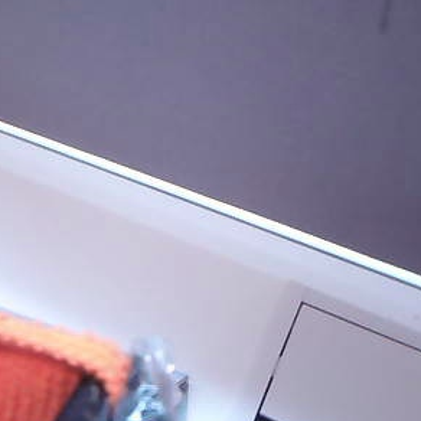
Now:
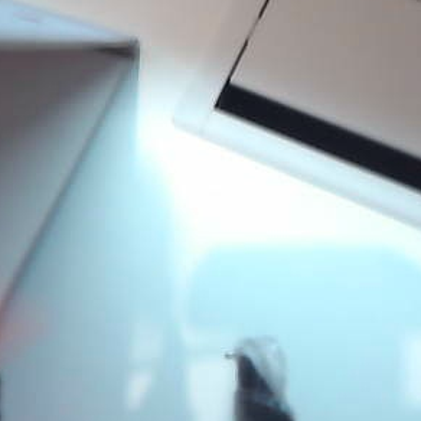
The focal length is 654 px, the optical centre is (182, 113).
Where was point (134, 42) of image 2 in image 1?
[185, 378]
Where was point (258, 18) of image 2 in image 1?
[280, 357]
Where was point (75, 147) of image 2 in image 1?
out of view
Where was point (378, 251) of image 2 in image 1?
out of view
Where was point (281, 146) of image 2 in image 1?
out of view
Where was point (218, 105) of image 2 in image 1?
out of view
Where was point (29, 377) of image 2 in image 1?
out of view
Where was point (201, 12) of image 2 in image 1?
[235, 351]
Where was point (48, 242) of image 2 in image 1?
out of view
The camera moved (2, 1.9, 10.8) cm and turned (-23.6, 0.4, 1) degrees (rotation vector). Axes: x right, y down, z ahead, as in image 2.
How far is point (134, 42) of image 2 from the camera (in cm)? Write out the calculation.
Match in image 1: (185, 378)
Lens distortion: small
Corrected for the turn = (185, 378) rotated by (23.6, -0.4, -1) degrees = (182, 95)
Parallax in y = 95 - 42 = 53 px
Pixels from centre = 95 - 113 = -18 px
Depth = (focal length * move down - pixels from centre * move ahead) / parallax = (654 * 1.9 - (-18) * 10.8) / 53 = (1242.6 - (-194.4)) / 53 = 1437 / 53 = 27.1 cm
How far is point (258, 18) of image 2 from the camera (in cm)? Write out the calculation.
Match in image 1: (280, 357)
Lens distortion: small
Corrected for the turn = (280, 357) rotated by (23.6, -0.4, -1) degrees = (271, 75)
Parallax in y = 75 - 18 = 57 px
Pixels from centre = 75 - 113 = -38 px
Depth = (focal length * move down - pixels from centre * move ahead) / parallax = (654 * 1.9 - (-38) * 10.8) / 57 = (1242.6 - (-410.4)) / 57 = 1653 / 57 = 29.0 cm
